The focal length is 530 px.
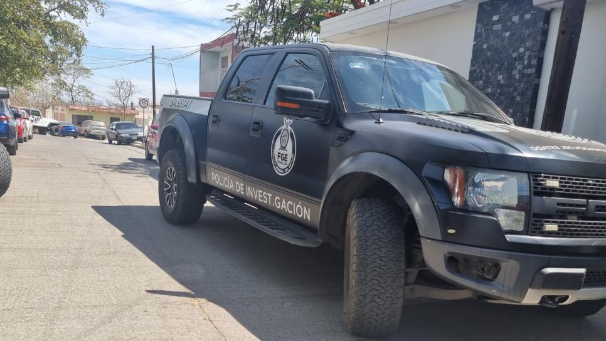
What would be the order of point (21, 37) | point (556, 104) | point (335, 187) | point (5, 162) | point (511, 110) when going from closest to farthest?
point (335, 187) → point (556, 104) → point (5, 162) → point (511, 110) → point (21, 37)

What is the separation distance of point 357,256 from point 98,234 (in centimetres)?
365

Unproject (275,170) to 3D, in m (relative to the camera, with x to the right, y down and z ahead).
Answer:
(-0.24, 0.00, 4.50)

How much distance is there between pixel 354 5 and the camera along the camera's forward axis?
1537cm

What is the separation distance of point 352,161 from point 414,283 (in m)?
0.89

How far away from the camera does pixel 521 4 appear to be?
9000 mm

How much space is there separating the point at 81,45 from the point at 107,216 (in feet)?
73.5

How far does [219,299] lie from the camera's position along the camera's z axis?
13.3 ft

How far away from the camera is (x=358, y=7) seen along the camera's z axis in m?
15.2

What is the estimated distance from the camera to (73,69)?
5916cm

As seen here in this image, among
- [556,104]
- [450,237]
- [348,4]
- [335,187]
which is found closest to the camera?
[450,237]

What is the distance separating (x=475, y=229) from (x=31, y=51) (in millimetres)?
22563

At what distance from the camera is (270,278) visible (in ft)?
15.4

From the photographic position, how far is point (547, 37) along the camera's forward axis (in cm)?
868

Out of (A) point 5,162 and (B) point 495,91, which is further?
(B) point 495,91

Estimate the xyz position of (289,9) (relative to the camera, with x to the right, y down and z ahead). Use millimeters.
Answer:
(-331, -3968, 12922)

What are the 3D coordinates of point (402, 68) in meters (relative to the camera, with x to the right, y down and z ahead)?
(0.85, -0.88, 4.49)

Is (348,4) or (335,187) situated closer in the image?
(335,187)

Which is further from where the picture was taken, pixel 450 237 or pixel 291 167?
pixel 291 167

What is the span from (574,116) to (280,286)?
595cm

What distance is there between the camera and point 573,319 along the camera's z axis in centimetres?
416

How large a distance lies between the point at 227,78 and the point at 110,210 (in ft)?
9.19

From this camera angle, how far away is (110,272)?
449 centimetres
